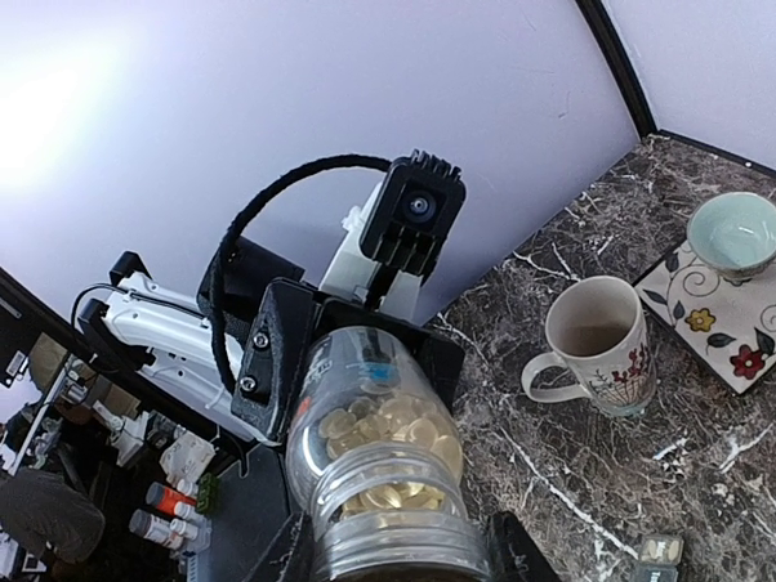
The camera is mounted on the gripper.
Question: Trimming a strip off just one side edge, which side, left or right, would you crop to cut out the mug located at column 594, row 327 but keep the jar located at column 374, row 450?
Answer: right

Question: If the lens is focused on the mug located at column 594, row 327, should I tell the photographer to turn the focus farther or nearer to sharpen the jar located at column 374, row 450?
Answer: nearer

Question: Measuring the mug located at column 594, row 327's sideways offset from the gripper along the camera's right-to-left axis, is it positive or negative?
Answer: negative

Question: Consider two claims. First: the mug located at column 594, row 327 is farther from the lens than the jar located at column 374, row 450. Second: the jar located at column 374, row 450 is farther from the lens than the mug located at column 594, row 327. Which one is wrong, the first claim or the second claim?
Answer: the second claim

